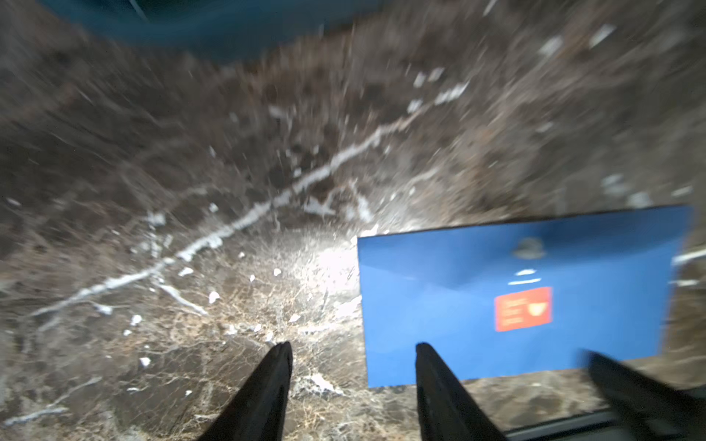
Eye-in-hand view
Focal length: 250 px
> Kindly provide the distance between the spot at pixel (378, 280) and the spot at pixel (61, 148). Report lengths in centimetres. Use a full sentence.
The distance from the spot at pixel (378, 280) to the spot at pixel (61, 148) is 19.8 cm.
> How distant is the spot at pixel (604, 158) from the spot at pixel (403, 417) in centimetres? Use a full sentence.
The direct distance between the spot at pixel (403, 417) and the spot at pixel (604, 158) works out to 21.7 cm.
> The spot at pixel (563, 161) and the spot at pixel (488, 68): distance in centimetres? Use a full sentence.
The distance from the spot at pixel (563, 161) to the spot at pixel (488, 68) is 7.2 cm.
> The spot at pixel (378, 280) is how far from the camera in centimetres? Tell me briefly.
The spot at pixel (378, 280) sits 16.4 cm from the camera.
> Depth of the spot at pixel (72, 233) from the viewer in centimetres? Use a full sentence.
Seen from the camera, the spot at pixel (72, 233) lies at a depth of 14.9 cm.
